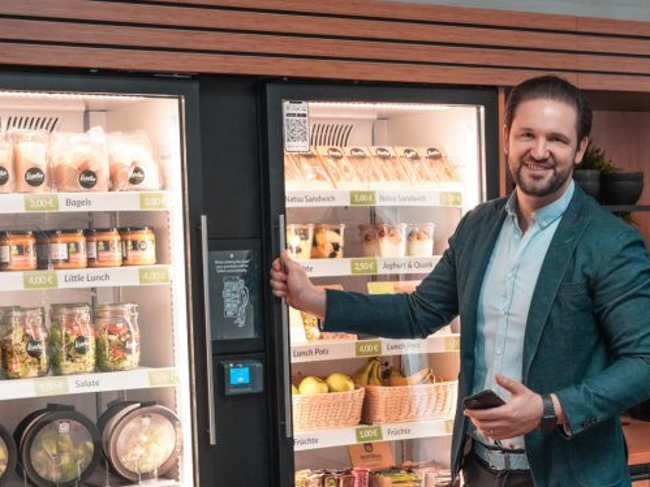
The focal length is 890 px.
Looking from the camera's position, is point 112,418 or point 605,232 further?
point 112,418

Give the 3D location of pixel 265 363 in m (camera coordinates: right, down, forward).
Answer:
(-0.18, 0.37, 2.71)

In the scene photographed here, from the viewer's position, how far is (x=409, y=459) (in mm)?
3258

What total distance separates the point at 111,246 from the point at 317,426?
2.96 feet

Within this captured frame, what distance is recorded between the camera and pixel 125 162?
2646mm

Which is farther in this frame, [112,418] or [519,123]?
[112,418]

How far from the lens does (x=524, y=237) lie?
2.29m

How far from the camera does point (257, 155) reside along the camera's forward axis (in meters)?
2.70

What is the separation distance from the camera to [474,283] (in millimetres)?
2321

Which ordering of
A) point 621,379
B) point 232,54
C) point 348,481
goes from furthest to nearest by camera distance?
point 348,481
point 232,54
point 621,379

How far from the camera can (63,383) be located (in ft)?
8.14

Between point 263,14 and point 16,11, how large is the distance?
70cm

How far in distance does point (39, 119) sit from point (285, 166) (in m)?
0.79

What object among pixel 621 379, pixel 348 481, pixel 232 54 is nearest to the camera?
pixel 621 379

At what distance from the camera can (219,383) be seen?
2642 millimetres

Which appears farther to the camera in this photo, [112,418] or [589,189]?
[589,189]

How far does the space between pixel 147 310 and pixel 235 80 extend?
775 millimetres

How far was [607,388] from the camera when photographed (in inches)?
79.6

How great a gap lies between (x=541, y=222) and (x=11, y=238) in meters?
1.45

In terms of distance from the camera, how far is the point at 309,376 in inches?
121

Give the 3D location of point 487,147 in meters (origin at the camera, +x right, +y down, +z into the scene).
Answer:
(0.55, -0.32, 3.00)

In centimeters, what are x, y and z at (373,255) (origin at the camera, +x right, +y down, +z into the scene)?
(17, 4, 311)

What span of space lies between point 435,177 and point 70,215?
4.06 ft
